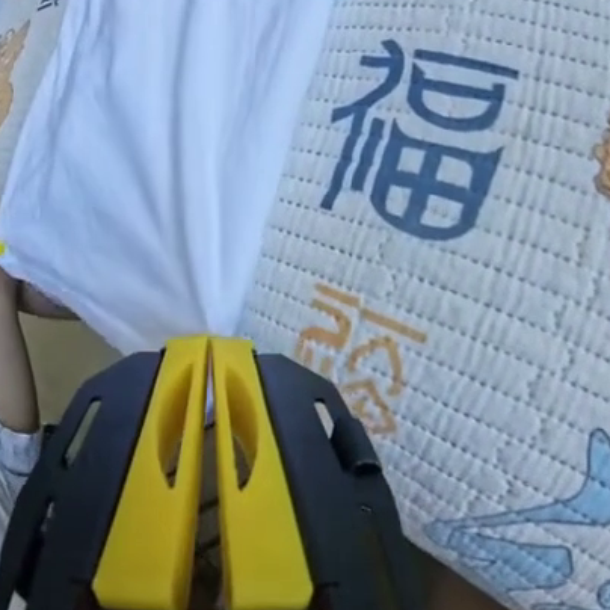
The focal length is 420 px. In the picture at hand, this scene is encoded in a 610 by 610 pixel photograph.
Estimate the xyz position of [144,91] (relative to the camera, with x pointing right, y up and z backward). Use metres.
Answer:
(-0.088, 0.128, -0.222)

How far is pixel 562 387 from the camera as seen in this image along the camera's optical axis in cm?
12.5

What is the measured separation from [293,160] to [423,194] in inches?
2.25

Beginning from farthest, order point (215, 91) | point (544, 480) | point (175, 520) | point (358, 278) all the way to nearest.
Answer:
point (215, 91) → point (358, 278) → point (544, 480) → point (175, 520)

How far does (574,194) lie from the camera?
5.03 inches

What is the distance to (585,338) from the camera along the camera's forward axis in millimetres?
124

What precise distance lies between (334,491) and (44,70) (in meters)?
0.359

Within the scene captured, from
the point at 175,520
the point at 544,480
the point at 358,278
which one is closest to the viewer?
the point at 175,520

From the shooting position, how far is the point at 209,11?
203 mm

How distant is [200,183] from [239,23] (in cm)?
8.8

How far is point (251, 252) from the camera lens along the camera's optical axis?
185 millimetres

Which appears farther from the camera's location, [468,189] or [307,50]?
[307,50]

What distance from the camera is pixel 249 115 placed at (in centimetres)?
18.8

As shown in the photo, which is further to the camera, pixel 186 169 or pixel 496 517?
pixel 186 169

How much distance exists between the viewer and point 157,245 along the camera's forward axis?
0.700ft

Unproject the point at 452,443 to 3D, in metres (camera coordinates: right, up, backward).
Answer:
(0.053, -0.046, -0.141)

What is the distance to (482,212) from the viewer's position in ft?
0.467

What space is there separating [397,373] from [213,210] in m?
0.110

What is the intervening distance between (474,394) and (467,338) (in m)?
0.019

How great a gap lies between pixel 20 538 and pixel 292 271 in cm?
14.0

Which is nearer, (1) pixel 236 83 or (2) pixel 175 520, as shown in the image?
(2) pixel 175 520

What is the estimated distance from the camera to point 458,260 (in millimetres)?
145

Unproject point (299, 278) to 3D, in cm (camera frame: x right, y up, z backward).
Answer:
(-0.2, 1.1, -17.4)
